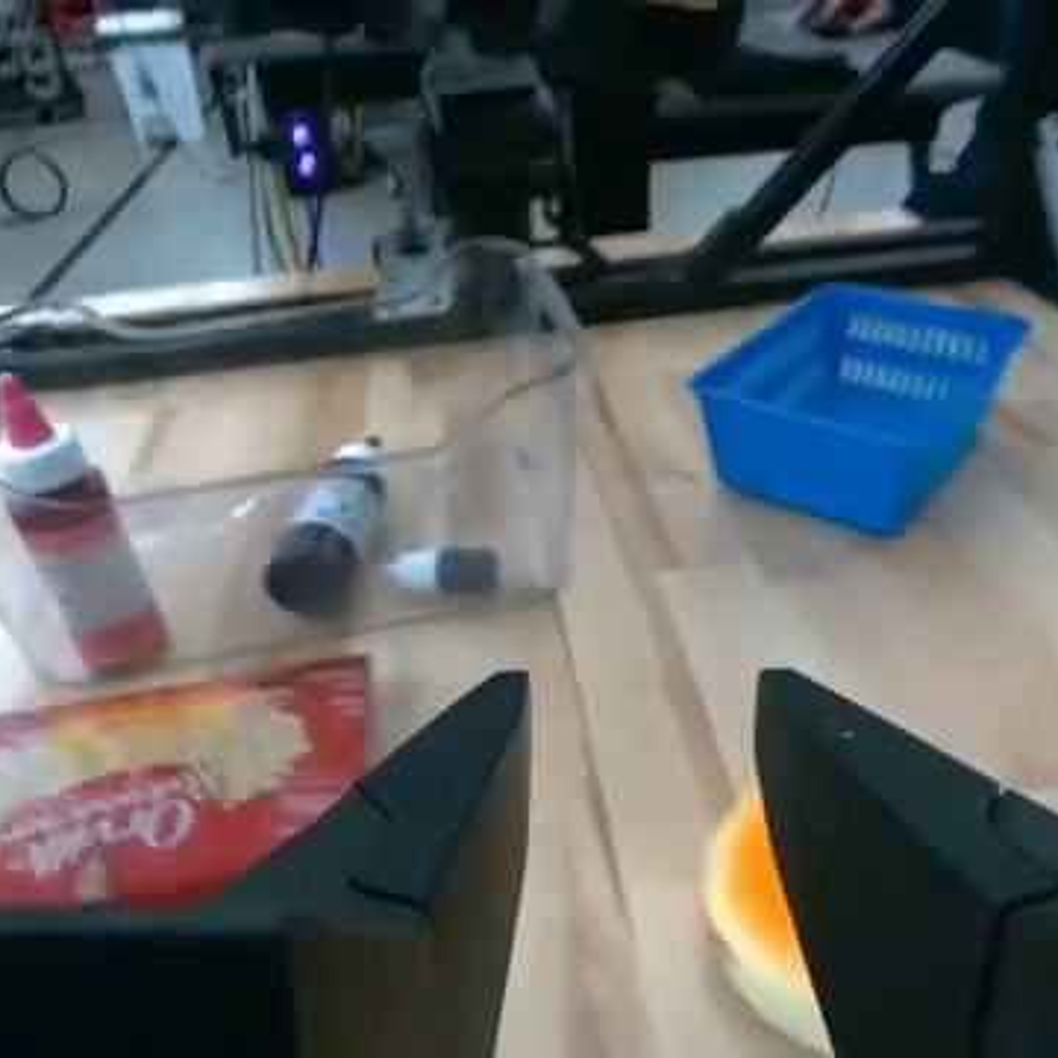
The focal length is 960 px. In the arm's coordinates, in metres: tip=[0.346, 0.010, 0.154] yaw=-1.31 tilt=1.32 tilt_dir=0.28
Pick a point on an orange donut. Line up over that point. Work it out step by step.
Orange donut: at (745, 894)
Spot straight below the gripper: below the picture
Gap right in the picture ≈ 0.028 m
Gap up in the picture ≈ 0.076 m
Picture right, in the arm's axes = (cos(yaw), sin(yaw)) = (cos(-1.31), sin(-1.31)) = (0.258, -0.966)
Picture up, in the arm's axes = (-sin(yaw), cos(yaw)) = (0.966, 0.258)
Move = gap right · picture right + gap up · picture up = 0.028 · (0.258, -0.966) + 0.076 · (0.966, 0.258) = (0.081, -0.007) m
New position = tip + move = (0.346, 0.010) + (0.081, -0.007) = (0.427, 0.003) m
Distance to move = √(0.081² + (-0.007)²) = 0.081 m
Lined up before moving (within 0.02 m)? 0.081 ≥ 0.02, so no
